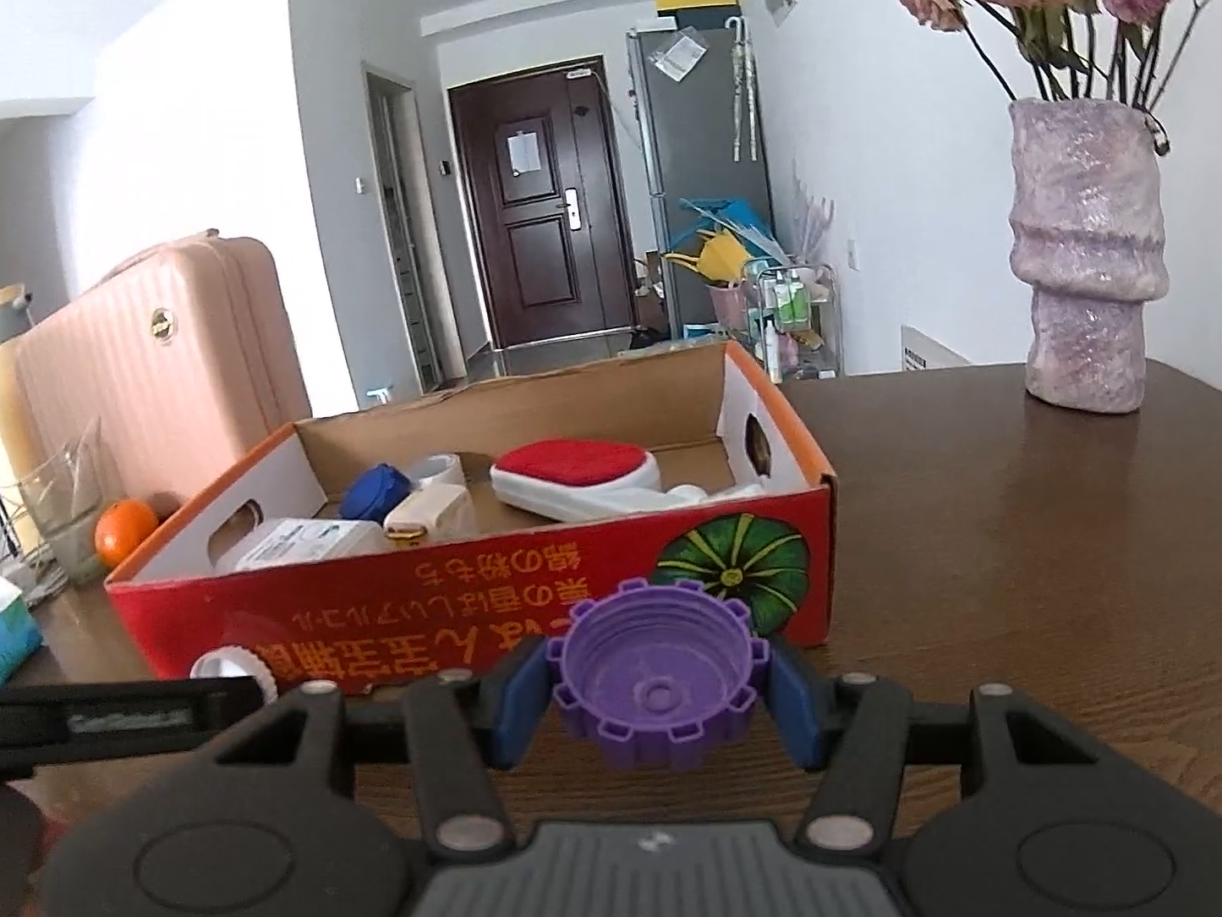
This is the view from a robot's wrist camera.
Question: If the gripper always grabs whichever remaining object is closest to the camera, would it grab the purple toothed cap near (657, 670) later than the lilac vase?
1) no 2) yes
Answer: 1)

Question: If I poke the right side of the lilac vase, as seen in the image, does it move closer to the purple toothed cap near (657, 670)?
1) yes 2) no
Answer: 1)

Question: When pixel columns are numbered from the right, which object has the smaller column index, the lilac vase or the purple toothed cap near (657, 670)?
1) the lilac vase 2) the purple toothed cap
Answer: 1)

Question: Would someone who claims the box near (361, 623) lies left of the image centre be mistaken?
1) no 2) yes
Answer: 1)

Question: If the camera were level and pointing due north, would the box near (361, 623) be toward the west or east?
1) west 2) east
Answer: 1)

